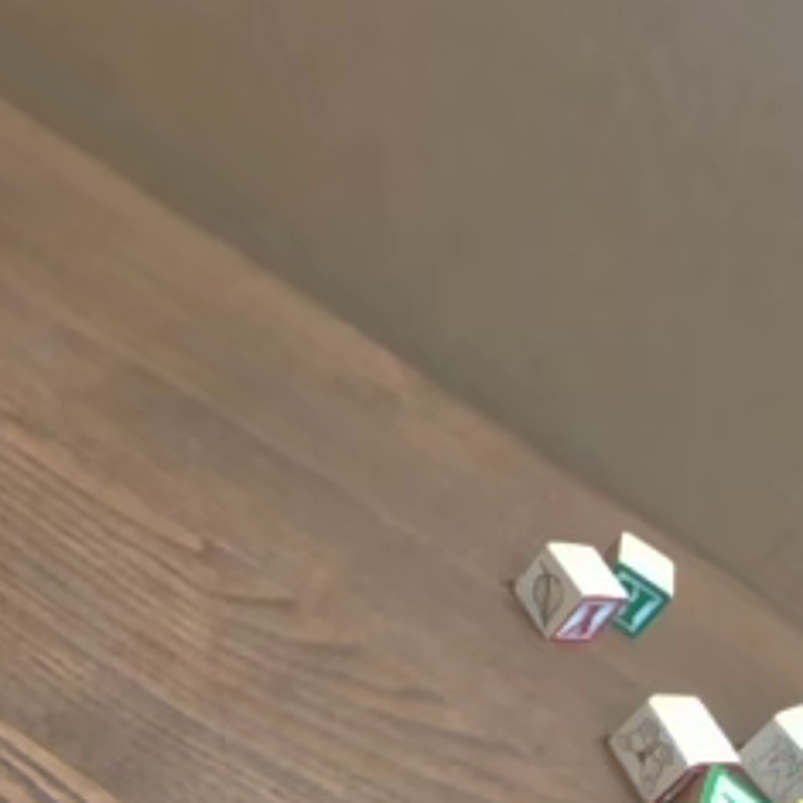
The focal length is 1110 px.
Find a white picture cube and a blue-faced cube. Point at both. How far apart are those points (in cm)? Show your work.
White picture cube: pixel (575, 596), depth: about 46.8 cm
Blue-faced cube: pixel (644, 565), depth: about 50.5 cm
Gap in the image plane: about 4.0 cm
Depth gap = 50.5 - 46.8 = 3.7 cm
Straight-line distance = sqrt(gap in the image plane^2 + depth gap^2) = sqrt(4.0^2 + 3.7^2) = 5.4 cm
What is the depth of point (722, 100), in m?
0.56
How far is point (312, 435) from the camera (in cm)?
51.0
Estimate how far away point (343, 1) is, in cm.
60.3
